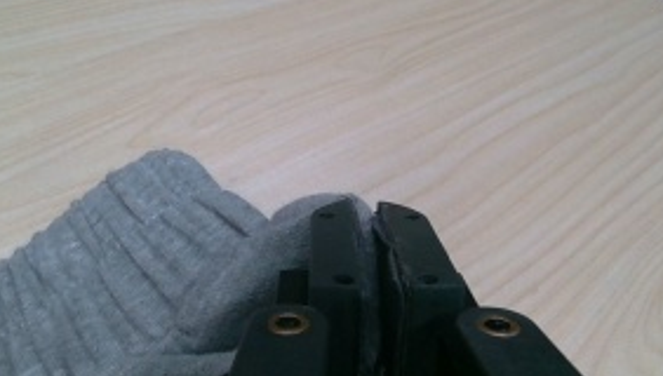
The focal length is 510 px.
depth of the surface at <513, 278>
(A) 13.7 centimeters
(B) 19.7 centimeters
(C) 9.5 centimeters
B
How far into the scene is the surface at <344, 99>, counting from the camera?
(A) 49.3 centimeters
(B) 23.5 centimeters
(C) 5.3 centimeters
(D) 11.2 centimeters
B
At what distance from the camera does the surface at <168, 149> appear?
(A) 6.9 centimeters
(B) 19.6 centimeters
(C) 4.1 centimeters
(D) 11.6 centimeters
B
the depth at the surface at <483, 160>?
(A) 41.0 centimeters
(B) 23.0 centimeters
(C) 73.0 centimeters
B
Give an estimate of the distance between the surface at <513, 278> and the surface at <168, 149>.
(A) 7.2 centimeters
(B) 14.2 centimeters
B
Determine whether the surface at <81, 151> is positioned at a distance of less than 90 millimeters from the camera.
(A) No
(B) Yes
A
